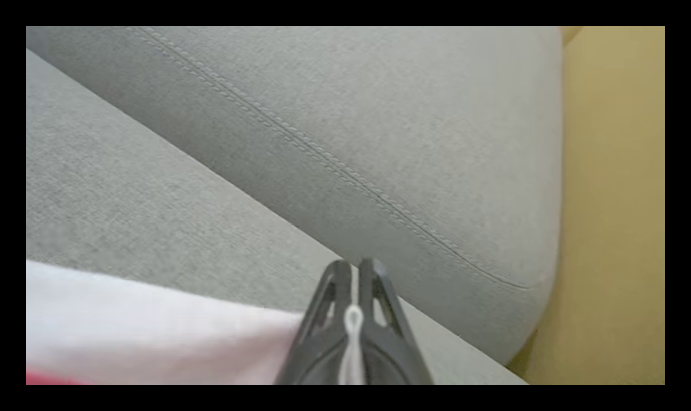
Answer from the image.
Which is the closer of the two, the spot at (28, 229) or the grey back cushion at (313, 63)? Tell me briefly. The spot at (28, 229) is nearer the lens.
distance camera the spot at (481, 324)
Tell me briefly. 344 mm from the camera.
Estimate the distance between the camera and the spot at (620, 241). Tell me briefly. The spot at (620, 241) sits about 405 mm away.
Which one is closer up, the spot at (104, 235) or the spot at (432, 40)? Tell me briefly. That would be the spot at (104, 235).
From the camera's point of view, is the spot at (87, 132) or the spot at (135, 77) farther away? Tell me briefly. That would be the spot at (135, 77).
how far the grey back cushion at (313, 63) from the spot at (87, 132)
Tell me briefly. It's about 208 mm.
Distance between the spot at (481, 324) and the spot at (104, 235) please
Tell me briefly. It's about 285 mm.
